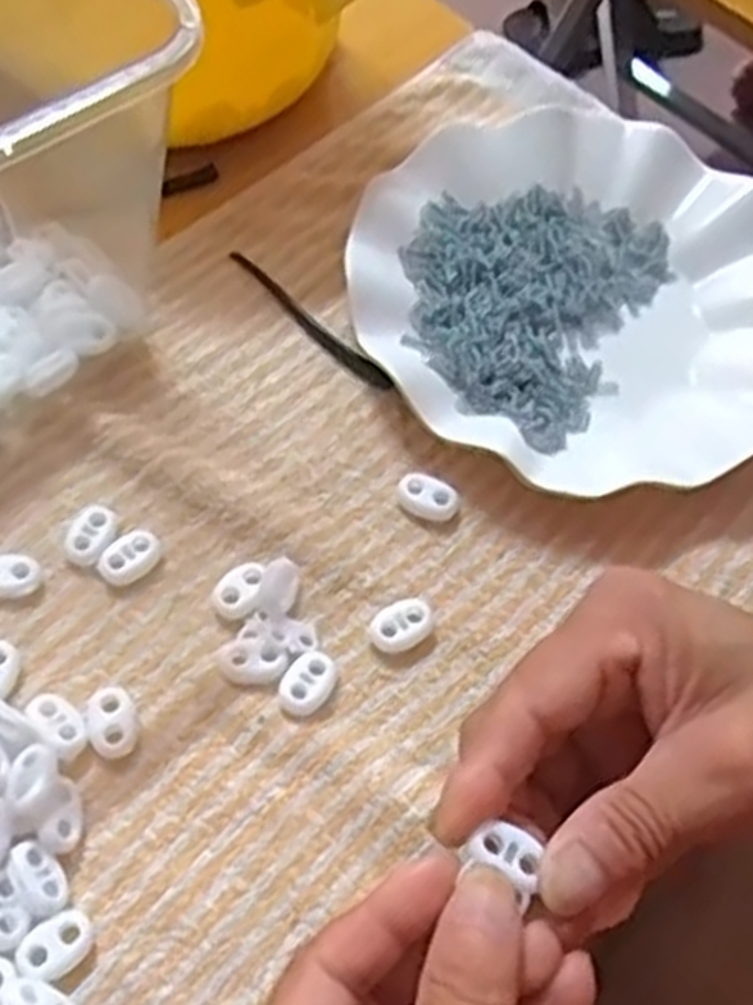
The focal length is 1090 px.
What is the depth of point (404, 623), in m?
0.362
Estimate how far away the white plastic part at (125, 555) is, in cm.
37.3
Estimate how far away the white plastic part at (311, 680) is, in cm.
35.4
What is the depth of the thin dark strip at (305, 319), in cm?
42.9
